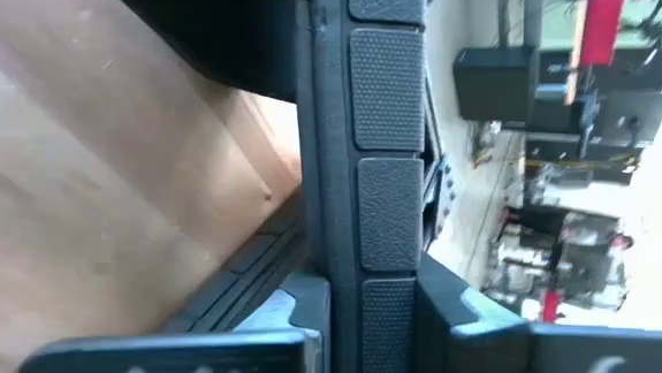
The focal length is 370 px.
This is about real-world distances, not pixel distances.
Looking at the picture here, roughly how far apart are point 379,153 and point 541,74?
11.152ft

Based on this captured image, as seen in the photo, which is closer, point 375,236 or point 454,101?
point 375,236

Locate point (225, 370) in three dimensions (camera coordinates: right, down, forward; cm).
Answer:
(-1.0, 1.7, 3.5)

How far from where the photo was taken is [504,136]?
13.398 feet

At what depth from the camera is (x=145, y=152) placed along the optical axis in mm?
135

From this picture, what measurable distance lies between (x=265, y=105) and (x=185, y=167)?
0.053 m

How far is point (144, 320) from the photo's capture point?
144 millimetres

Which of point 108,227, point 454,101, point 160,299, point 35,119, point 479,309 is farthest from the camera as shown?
point 454,101

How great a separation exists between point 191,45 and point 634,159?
163.84 inches

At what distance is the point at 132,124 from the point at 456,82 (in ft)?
10.338

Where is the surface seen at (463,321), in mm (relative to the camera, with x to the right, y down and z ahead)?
(23, 23, 63)

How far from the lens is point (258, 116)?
0.588 ft

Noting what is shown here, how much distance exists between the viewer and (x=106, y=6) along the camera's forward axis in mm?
117

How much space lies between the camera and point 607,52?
2.366 m

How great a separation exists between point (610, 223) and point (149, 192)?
4441 millimetres

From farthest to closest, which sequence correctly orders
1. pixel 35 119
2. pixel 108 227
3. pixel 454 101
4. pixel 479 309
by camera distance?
pixel 454 101
pixel 108 227
pixel 35 119
pixel 479 309

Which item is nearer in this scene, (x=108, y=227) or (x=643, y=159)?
(x=108, y=227)

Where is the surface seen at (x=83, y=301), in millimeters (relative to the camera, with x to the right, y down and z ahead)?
(-84, 39, 124)

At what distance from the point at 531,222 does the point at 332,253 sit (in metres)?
4.601

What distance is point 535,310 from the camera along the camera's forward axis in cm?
392.8

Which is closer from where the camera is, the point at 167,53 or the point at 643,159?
the point at 167,53

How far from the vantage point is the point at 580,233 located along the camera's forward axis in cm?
375.3

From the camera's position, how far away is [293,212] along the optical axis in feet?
0.650
